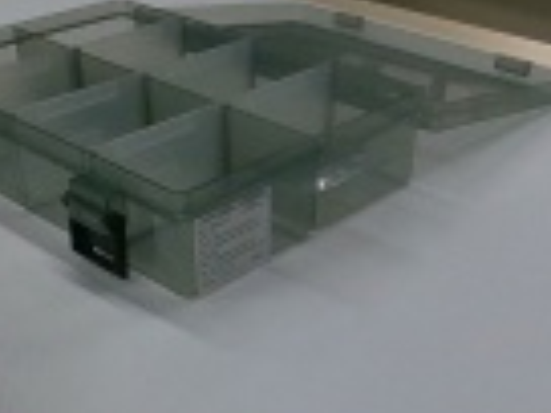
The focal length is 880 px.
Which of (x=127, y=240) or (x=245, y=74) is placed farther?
(x=245, y=74)

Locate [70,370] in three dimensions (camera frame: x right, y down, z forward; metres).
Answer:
(-0.061, 0.049, 0.263)

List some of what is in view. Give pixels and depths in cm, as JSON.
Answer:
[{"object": "box", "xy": [155, 131], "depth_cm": 32.3}]

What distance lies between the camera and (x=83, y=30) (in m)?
0.434

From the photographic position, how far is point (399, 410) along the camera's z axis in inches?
9.55

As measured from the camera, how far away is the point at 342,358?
0.265m

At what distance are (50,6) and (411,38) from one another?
241 millimetres

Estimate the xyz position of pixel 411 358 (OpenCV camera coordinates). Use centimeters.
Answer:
(4.2, 4.6, 26.4)

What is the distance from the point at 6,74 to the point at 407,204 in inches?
6.98

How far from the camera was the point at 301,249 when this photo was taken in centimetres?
32.1

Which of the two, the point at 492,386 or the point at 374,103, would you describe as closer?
the point at 492,386

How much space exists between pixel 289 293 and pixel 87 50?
0.172 metres

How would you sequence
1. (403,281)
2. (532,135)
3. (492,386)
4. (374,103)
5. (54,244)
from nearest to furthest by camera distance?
(492,386) → (403,281) → (54,244) → (374,103) → (532,135)

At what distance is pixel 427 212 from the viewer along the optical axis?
34.5 centimetres

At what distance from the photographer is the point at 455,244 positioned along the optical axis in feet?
1.062

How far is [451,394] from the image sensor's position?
24.8 cm

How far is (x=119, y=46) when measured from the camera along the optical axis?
422 millimetres

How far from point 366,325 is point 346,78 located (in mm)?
135
